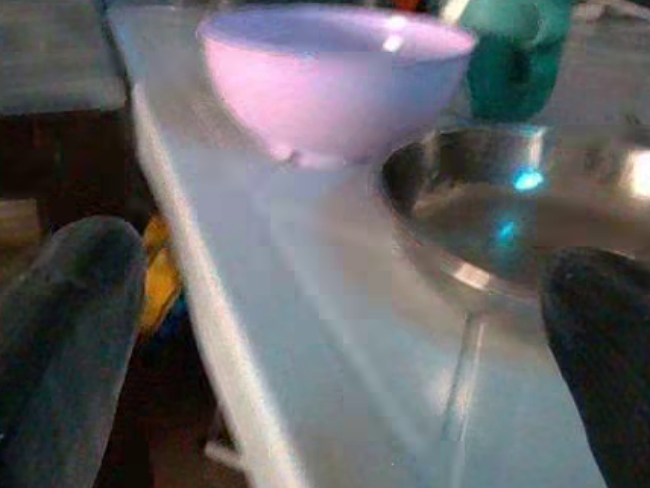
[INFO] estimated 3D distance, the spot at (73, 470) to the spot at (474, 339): 6 inches.
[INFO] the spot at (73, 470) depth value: 3 inches.
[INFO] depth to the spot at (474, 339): 8 inches.
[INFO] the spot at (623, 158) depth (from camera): 11 inches.
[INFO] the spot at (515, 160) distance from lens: 11 inches.
